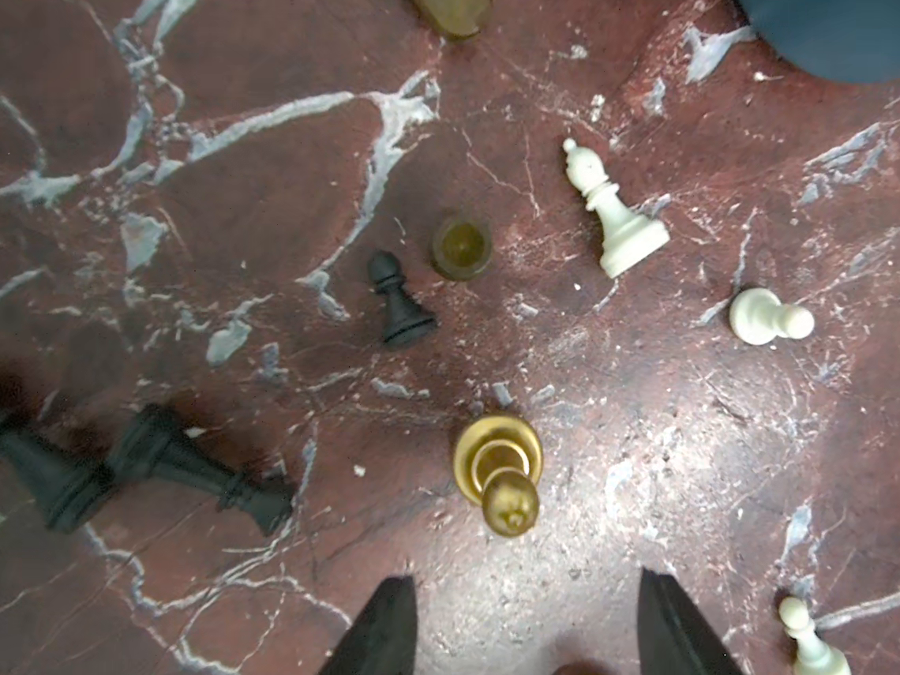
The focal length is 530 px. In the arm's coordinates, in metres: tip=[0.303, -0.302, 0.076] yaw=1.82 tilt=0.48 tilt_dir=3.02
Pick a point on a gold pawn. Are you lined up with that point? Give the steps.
Gold pawn: at (498, 451)
Spot straight below the gripper: (504, 523)
Offset right in the image ~ 0.001 m
Offset up in the image ~ 0.011 m
Image right, in the arm's axes = (cos(yaw), sin(yaw)) = (cos(1.82), sin(1.82)) = (-0.247, 0.969)
Image up, in the arm's axes = (-sin(yaw), cos(yaw)) = (-0.969, -0.247)
Move = offset right * image right + offset up * image up = 0.001 * (-0.247, 0.969) + 0.011 * (-0.969, -0.247) = (-0.011, -0.002) m
Goal = tip + move = (0.303, -0.302) + (-0.011, -0.002) = (0.292, -0.304) m
Length of the move = sqrt((-0.011)**2 + (-0.002)**2) = 0.011 m
Lined up (within 0.02 m)? 0.011 < 0.02, so yes
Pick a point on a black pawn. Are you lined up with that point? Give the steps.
Black pawn: at (409, 320)
Spot straight below the gripper: (504, 523)
Offset right in the image ~ -0.022 m
Offset up in the image ~ 0.044 m
Image right, in the arm's axes = (cos(yaw), sin(yaw)) = (cos(1.82), sin(1.82)) = (-0.247, 0.969)
Image up, in the arm's axes = (-sin(yaw), cos(yaw)) = (-0.969, -0.247)
Move = offset right * image right + offset up * image up = -0.022 * (-0.247, 0.969) + 0.044 * (-0.969, -0.247) = (-0.037, -0.032) m
Goal = tip + move = (0.303, -0.302) + (-0.037, -0.032) = (0.266, -0.334) m
Length of the move = sqrt((-0.037)**2 + (-0.032)**2) = 0.049 m
Lined up (within 0.02 m)? 0.049 >= 0.02, so no
